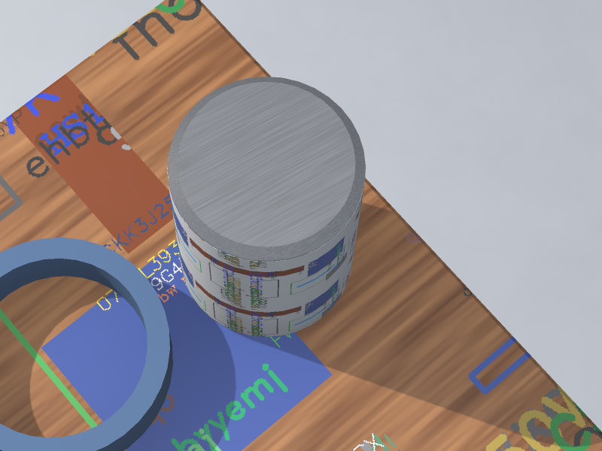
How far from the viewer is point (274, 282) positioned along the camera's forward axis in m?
0.634

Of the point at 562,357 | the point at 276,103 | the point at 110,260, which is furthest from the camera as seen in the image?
the point at 562,357

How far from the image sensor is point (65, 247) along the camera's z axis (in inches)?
27.39

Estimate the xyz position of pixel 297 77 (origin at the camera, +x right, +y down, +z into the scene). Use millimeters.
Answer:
(-4, -155, 1738)

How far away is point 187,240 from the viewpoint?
24.94 inches

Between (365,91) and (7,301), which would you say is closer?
(7,301)

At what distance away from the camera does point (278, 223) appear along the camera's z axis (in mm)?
610

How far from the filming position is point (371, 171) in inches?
67.09

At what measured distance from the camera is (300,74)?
173.9 cm

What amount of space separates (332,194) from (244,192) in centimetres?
3.2

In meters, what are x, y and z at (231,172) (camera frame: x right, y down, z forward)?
(-0.026, -0.020, 0.616)

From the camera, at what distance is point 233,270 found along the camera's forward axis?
62.6 cm

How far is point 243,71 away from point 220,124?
132 mm

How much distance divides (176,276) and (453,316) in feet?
0.394

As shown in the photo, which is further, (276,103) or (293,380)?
(293,380)

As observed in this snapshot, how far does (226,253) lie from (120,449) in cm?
12.2

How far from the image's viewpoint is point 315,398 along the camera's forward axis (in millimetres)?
701
